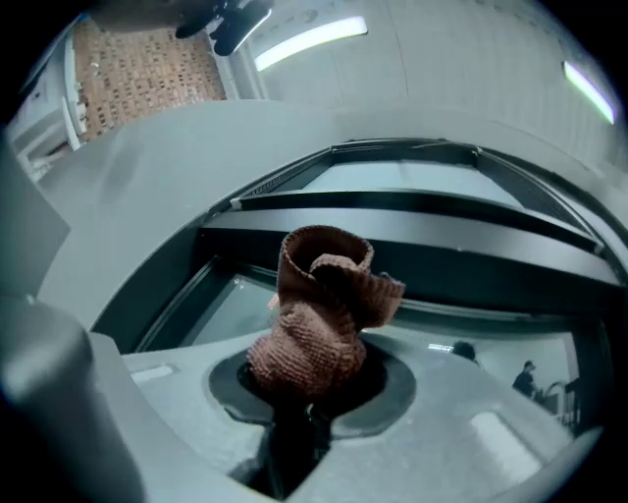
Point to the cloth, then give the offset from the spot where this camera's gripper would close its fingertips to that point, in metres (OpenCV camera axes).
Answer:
(321, 319), offset (0.010, -0.021, -0.041)

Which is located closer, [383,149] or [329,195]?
[329,195]

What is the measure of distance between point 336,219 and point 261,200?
187 mm

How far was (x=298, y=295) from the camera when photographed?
7.2 centimetres

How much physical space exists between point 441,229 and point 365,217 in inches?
3.26

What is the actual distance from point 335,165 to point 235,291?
32.15 inches

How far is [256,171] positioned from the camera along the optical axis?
44.6 centimetres

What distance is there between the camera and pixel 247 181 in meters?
0.423

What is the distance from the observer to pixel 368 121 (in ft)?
2.895

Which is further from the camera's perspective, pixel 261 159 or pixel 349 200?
pixel 261 159

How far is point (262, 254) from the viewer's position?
240 millimetres

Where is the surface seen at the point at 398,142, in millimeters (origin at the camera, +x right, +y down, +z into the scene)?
(450, -581, 625)

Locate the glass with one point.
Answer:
(236, 300)

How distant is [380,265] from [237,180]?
1.482ft

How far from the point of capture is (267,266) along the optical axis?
0.854 feet

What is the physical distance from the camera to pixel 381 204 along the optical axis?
0.192 meters

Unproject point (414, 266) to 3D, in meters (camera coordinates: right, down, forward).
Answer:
(0.100, 0.015, 0.132)

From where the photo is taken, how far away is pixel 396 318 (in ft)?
0.695

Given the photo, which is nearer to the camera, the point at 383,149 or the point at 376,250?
the point at 376,250
